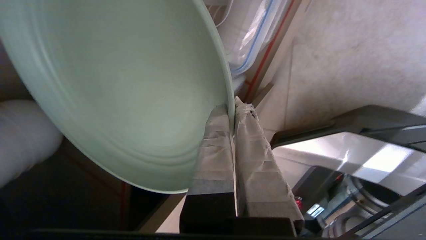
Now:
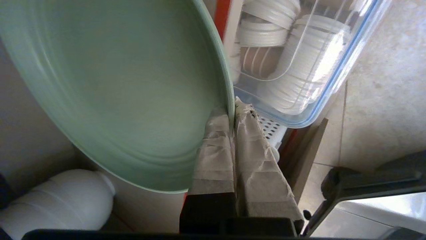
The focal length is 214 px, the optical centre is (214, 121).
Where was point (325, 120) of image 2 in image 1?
[271, 84]
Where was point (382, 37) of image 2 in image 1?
[320, 12]
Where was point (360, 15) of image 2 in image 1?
out of view
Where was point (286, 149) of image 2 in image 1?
hidden
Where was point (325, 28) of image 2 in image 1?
out of view
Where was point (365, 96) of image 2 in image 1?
[306, 66]
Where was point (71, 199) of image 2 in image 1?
[18, 122]
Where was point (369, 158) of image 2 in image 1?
[308, 123]
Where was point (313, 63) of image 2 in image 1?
[248, 13]
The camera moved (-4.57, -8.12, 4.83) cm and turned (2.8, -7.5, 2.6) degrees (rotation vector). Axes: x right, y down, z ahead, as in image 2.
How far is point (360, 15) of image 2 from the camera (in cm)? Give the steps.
Same point in image 1: out of view, so can't triangulate
Estimated depth ≈ 24.3 cm
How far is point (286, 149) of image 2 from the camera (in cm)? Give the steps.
Same point in image 1: hidden, so can't triangulate
Estimated depth ≈ 60.1 cm
